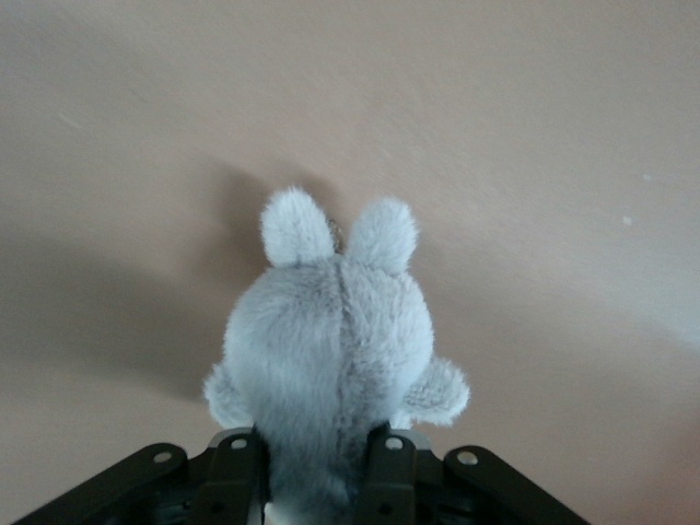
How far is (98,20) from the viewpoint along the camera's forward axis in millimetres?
141

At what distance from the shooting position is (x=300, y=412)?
0.374 ft

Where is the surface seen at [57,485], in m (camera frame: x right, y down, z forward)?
(-0.130, 0.096, 0.185)

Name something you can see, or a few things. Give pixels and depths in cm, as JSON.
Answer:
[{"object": "grey plush bunny", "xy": [335, 349], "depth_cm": 11.4}]

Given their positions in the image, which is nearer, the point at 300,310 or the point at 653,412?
the point at 300,310

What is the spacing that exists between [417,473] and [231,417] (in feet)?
0.19

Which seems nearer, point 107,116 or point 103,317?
point 107,116

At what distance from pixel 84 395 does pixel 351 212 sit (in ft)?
0.45

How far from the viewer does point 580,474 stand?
28.2cm

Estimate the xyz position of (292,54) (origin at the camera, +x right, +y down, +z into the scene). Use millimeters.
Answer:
(-23, -81, 159)

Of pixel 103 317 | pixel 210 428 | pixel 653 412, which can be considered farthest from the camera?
pixel 653 412

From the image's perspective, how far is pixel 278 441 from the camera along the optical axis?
0.12 m

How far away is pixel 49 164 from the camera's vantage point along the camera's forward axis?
0.15 meters

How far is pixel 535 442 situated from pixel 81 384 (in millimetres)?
249

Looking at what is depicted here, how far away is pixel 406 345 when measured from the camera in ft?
0.40

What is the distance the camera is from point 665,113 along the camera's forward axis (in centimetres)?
21.3

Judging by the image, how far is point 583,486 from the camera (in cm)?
28.6

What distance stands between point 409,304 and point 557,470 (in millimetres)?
225
